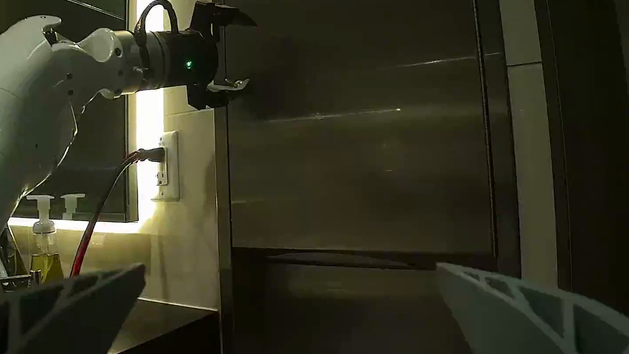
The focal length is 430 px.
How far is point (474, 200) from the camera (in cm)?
50.2
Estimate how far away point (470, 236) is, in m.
0.50
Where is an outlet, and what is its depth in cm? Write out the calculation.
Position in the image: (167, 171)
Endpoints: (166, 132), (166, 200)
Size in pixels = 200 - 132 = 68 px
True size: about 11.7 cm
Distance = focal length * true size / size in pixels = 430 * 11.7 / 68 = 74.0 cm
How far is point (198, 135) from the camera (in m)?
0.71
